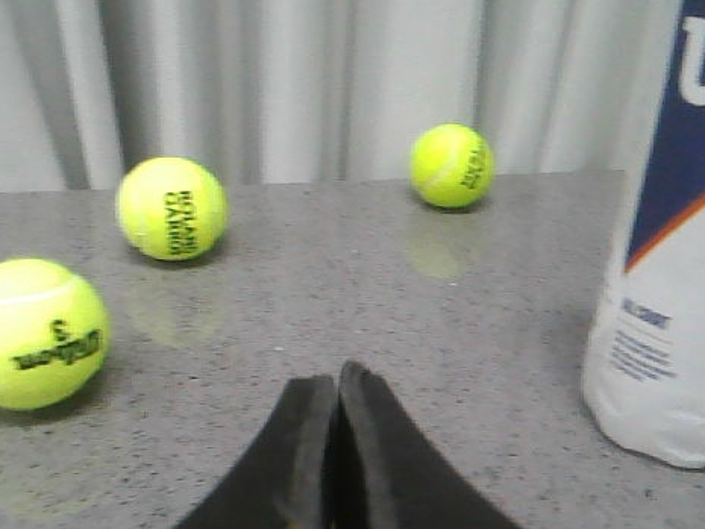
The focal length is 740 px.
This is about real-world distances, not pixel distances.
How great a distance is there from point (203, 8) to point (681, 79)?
380 mm

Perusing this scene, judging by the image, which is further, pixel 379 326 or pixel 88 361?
pixel 379 326

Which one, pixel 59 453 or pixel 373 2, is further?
pixel 373 2

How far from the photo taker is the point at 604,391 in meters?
0.341

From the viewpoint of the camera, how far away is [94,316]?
0.334 meters

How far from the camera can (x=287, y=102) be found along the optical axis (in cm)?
59.8

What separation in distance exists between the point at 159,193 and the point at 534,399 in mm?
247

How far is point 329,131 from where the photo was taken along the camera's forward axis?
2.071ft

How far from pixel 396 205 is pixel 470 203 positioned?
0.062m

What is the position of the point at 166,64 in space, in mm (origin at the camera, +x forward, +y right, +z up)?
(556, -140, 151)

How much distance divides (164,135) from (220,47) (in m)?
0.082

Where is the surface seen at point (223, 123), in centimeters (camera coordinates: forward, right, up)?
(60.3, -10.5, 11.5)

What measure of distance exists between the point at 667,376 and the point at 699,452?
0.131 feet

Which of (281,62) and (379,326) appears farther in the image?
(281,62)

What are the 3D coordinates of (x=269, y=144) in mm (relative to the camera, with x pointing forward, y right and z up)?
(618, -70, 100)

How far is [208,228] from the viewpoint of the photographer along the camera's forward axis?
0.467m

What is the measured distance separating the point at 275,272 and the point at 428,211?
165 millimetres

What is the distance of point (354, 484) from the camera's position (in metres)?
0.095

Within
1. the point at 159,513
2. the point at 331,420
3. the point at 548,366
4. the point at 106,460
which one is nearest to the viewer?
the point at 331,420

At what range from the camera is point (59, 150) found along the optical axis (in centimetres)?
58.3

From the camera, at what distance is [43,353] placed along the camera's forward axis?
31.2 centimetres

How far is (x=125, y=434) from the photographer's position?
0.331m

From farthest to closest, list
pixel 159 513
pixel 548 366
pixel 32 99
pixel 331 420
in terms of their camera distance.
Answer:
pixel 32 99, pixel 548 366, pixel 159 513, pixel 331 420
